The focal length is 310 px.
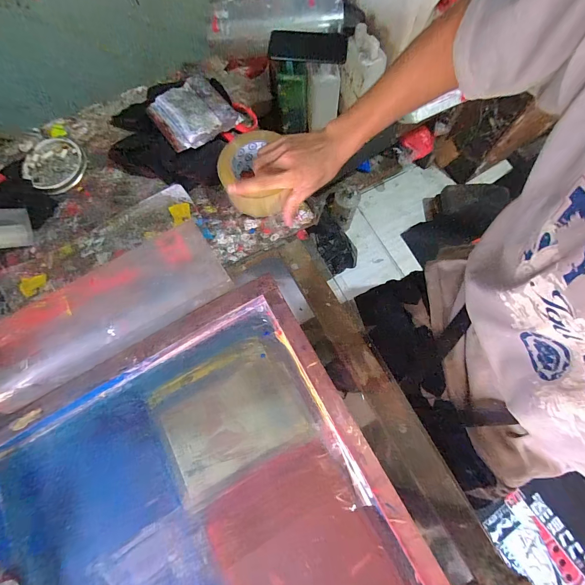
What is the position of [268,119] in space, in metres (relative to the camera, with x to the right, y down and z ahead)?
(-0.062, -0.443, 0.786)

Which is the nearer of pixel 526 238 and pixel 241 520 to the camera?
pixel 526 238

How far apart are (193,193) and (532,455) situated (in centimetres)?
60.3

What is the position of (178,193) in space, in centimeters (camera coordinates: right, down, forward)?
(-17.8, -15.5, 48.3)

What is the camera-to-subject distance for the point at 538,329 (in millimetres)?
289

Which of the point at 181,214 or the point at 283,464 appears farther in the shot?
the point at 181,214

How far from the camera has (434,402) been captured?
0.441 metres

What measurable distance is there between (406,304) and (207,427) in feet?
1.079

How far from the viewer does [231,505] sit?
376mm

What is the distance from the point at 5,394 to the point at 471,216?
1270 millimetres

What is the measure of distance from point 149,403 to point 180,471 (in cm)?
9.5

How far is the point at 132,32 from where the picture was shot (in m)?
0.761

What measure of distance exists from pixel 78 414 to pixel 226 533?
0.242 m

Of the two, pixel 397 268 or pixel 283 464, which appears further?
pixel 397 268

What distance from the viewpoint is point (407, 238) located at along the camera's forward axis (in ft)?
3.759

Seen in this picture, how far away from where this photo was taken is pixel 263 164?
420mm

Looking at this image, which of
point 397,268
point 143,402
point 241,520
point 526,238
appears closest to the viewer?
point 526,238

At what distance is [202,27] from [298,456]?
1.008 metres

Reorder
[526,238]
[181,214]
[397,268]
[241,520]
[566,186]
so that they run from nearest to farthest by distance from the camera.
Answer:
[566,186] → [526,238] → [241,520] → [181,214] → [397,268]

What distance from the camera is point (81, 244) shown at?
480mm

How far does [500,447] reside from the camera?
41.4 cm

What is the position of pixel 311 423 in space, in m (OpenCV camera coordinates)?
(0.025, 0.168, 0.395)

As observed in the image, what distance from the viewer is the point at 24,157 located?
1.707 ft
